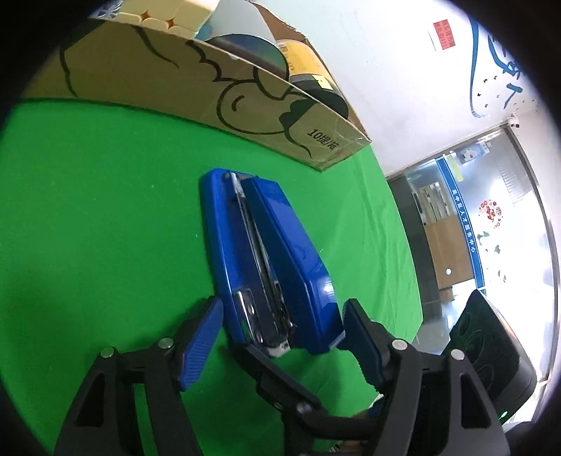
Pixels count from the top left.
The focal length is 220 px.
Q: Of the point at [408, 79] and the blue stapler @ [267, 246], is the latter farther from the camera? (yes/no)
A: No.
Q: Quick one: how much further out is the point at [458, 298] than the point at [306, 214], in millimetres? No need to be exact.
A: 1403 mm.
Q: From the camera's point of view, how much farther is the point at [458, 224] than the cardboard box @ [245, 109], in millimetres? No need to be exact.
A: 1509 mm.
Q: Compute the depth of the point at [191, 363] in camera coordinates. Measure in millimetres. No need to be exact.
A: 69 mm.
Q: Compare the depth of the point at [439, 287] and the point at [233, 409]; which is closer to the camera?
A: The point at [233, 409].
